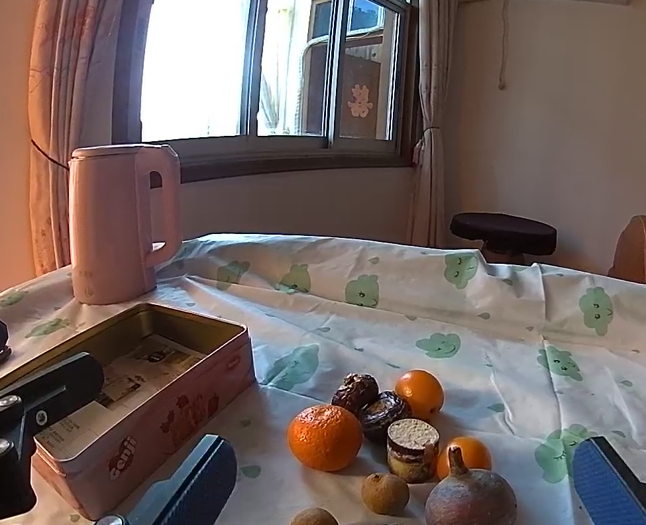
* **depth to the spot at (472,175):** 251 centimetres
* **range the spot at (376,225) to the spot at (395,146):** 53 centimetres
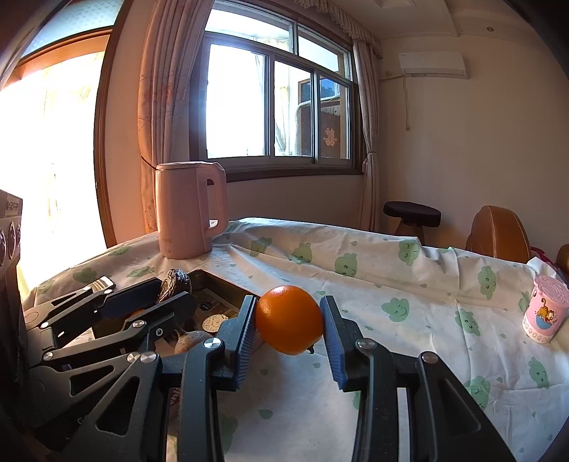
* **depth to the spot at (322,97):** 173 centimetres
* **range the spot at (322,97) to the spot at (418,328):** 213 centimetres
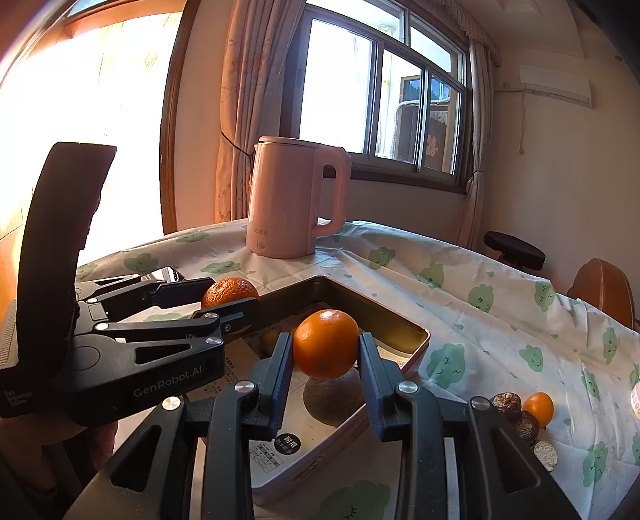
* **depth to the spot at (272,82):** 84 centimetres
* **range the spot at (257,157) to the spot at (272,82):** 72 centimetres
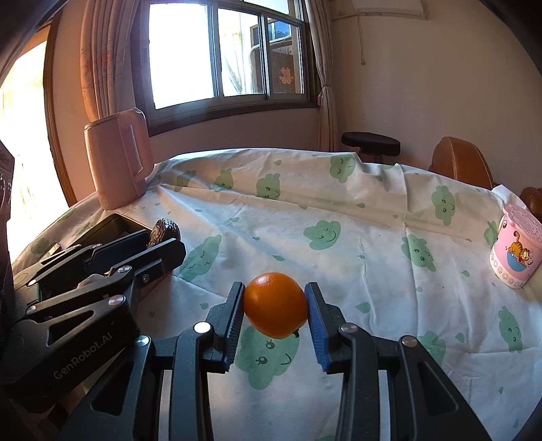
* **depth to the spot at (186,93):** 106 centimetres
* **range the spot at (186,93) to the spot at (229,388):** 151 centimetres
